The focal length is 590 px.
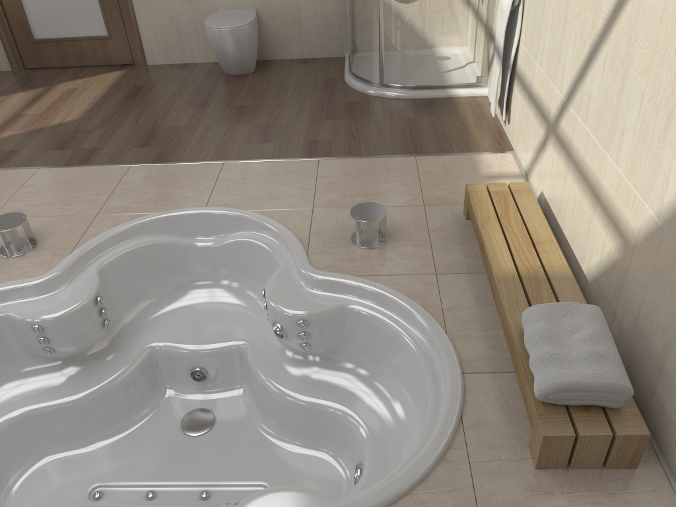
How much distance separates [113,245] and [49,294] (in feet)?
1.15

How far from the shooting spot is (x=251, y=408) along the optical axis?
2525 mm

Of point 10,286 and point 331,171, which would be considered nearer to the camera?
point 10,286

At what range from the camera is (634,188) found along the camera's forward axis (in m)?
1.67

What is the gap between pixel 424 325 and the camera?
1968 mm

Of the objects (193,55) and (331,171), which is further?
(193,55)

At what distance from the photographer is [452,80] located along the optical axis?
3.63 m

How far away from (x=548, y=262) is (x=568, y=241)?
11.2 inches

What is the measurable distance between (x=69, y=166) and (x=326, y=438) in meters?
2.00

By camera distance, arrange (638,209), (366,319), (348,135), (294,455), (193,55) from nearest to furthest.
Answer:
1. (638,209)
2. (366,319)
3. (294,455)
4. (348,135)
5. (193,55)

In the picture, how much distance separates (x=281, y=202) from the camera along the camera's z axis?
2.71m

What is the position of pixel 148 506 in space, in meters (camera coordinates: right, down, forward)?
(-0.71, 0.95, 2.19)

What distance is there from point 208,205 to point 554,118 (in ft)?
5.09

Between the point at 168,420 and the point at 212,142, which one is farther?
the point at 212,142

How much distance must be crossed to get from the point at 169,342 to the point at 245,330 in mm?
331

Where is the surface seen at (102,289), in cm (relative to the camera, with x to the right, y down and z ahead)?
(-97, 15, 240)

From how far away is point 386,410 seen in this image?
2.18 meters

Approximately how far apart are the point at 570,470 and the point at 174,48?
13.2 feet

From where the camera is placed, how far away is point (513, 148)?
9.95 ft

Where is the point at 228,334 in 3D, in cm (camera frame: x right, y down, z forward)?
(-48, 36, 258)

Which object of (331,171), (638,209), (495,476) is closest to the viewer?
(495,476)

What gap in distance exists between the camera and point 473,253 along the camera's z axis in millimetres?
2306

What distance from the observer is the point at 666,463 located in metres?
1.51
